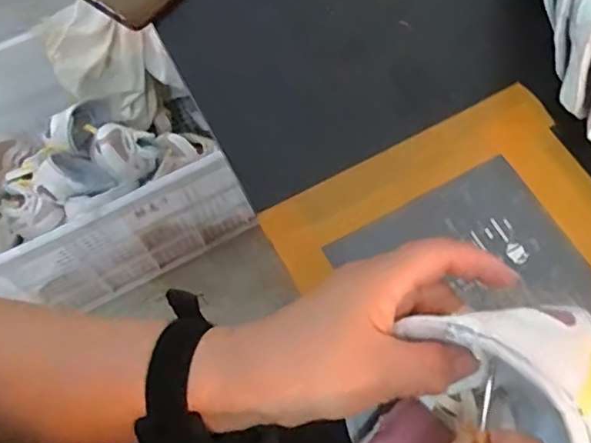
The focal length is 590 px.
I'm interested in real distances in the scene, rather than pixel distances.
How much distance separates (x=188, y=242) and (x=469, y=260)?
868mm

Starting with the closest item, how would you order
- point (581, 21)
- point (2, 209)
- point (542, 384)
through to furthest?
point (542, 384) → point (581, 21) → point (2, 209)

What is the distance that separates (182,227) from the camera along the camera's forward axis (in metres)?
1.063

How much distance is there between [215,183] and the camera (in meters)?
0.995

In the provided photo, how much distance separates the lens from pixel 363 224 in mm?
390

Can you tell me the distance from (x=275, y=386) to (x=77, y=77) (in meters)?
0.955

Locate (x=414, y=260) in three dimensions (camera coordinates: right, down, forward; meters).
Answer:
(0.061, 0.019, 0.300)

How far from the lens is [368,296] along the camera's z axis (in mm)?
295

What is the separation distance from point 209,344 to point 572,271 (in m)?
0.229

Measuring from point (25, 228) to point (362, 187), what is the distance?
0.865 m

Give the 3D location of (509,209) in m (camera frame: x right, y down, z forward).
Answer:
(0.142, -0.009, 0.386)

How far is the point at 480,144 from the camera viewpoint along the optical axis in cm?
41.1

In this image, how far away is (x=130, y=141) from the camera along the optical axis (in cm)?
100.8

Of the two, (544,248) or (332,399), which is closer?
(332,399)

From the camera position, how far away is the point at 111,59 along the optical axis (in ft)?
3.472

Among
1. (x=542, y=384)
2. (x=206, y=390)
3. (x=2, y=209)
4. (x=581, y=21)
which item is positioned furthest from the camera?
(x=2, y=209)

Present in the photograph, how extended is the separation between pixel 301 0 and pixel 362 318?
0.330m

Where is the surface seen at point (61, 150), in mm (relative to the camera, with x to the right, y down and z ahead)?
(-419, -130, 1053)

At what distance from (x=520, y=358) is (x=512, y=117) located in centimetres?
21.4

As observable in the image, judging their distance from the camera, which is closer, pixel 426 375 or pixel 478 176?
pixel 426 375

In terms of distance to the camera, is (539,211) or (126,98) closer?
(539,211)

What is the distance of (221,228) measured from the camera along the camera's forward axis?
1146 mm

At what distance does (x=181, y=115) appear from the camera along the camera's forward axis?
1.286m
